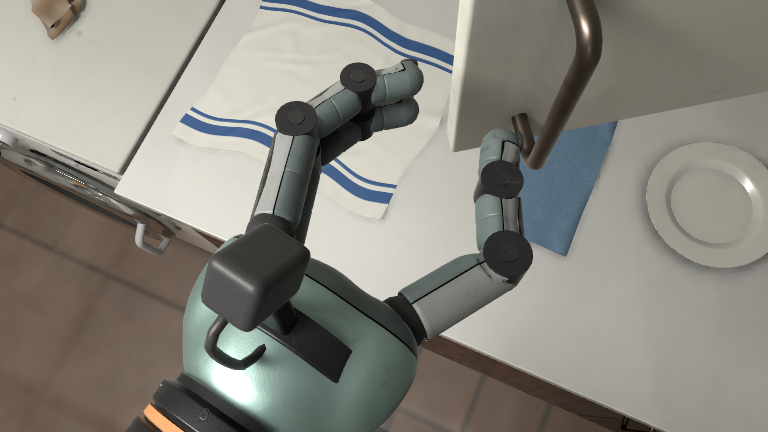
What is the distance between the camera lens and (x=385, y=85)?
26.1cm

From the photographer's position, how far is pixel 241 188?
1020 mm

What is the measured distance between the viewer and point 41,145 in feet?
3.762

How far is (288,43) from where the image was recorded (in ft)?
3.595

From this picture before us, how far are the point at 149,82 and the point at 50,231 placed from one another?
110.4 cm

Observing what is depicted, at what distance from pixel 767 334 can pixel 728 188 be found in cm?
23.2

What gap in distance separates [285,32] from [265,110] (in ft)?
0.526

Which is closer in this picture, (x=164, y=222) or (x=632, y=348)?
(x=632, y=348)

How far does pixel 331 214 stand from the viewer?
997 millimetres

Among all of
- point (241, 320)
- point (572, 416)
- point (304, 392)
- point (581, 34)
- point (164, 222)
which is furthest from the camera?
point (572, 416)

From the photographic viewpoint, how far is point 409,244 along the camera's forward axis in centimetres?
97.4

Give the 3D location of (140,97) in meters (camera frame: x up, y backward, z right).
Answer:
(0.221, -1.117, -0.453)

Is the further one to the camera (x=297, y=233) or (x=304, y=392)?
(x=297, y=233)

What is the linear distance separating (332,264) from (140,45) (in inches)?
23.07

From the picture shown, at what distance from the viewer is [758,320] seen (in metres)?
0.908

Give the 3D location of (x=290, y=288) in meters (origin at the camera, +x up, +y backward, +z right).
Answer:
(-0.020, -0.167, -0.026)

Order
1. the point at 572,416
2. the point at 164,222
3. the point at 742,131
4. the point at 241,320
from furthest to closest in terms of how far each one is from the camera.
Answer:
the point at 572,416 > the point at 164,222 > the point at 742,131 > the point at 241,320

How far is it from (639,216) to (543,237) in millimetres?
159

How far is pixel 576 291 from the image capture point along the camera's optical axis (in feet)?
3.073

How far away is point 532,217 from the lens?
97.4 centimetres

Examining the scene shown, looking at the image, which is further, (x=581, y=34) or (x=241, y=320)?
(x=581, y=34)

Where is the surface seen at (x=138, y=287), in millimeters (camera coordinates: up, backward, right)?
(-225, -1892, -774)

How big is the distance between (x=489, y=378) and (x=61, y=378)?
4.231 feet
